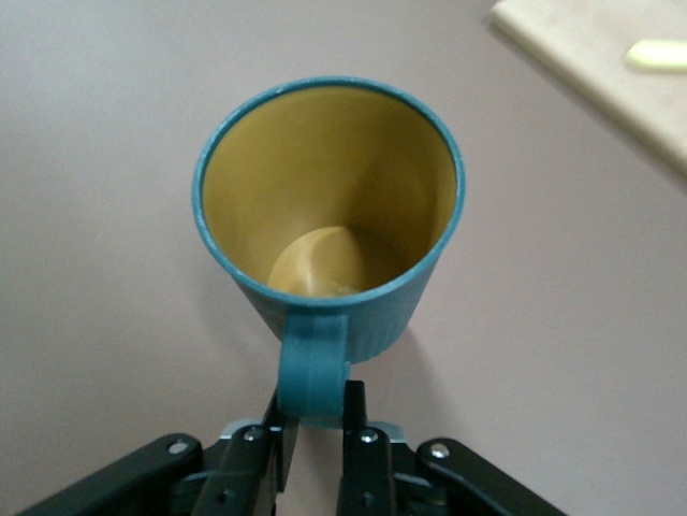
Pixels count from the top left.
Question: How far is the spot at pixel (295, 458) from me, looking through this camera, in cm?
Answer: About 21.3 cm from the camera.

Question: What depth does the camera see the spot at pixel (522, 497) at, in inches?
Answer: Approximately 3.7 in.

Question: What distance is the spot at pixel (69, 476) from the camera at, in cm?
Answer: Around 21.6 cm.

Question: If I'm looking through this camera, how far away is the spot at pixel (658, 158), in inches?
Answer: 10.9 in.

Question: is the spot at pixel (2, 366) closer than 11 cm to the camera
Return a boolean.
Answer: false

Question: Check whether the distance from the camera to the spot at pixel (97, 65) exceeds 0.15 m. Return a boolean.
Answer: true

